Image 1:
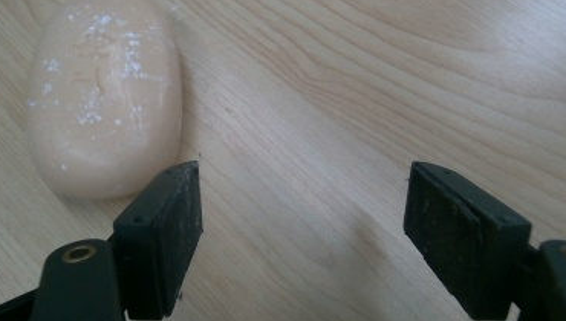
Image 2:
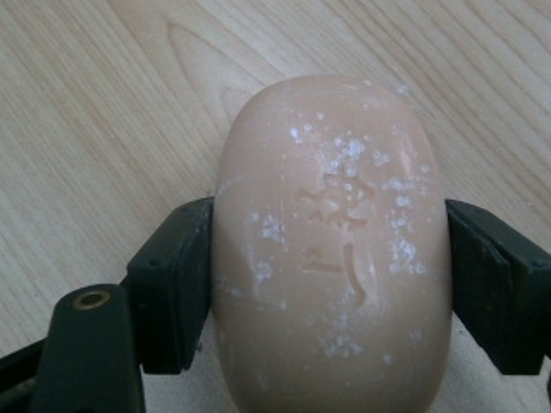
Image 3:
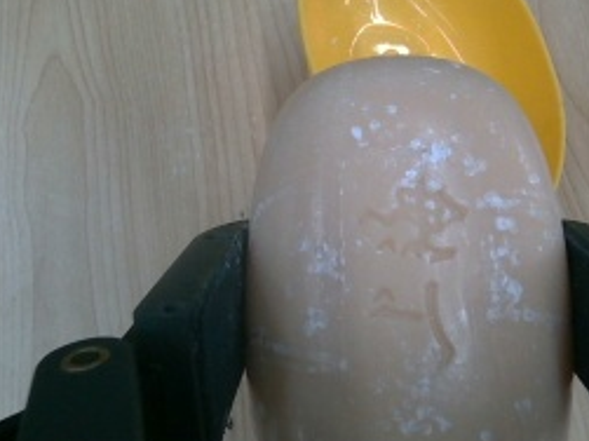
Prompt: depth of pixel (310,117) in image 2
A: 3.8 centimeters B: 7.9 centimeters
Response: B: 7.9 centimeters

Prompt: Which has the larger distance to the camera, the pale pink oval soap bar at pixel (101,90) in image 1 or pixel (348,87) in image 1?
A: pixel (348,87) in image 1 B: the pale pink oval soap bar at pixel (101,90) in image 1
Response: A: pixel (348,87) in image 1

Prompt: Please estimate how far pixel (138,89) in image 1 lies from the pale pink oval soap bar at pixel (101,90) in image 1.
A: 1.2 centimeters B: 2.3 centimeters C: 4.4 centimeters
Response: A: 1.2 centimeters

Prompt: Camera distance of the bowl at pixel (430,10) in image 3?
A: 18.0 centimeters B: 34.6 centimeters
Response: A: 18.0 centimeters

